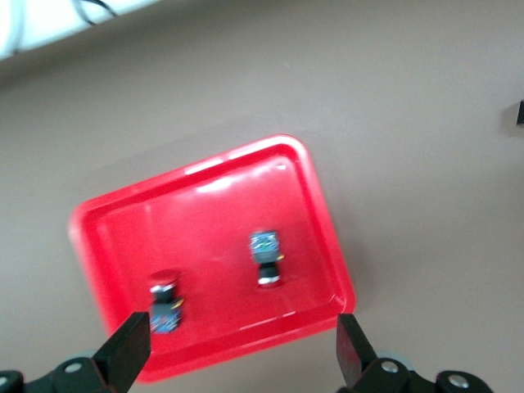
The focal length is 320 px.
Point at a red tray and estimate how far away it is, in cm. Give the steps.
Position in the image: (188, 220)
Edges: (96, 300), (331, 222)
Apparent size = sqrt((331 - 96)**2 + (300 - 222)**2) = 248 px
True size ~ 32.9 cm
Depth = focal length * true size / apparent size = 320 * 32.9 / 248 = 42.5 cm
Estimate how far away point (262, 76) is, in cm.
42.8
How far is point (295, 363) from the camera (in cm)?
44.5
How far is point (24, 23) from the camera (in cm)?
39.0
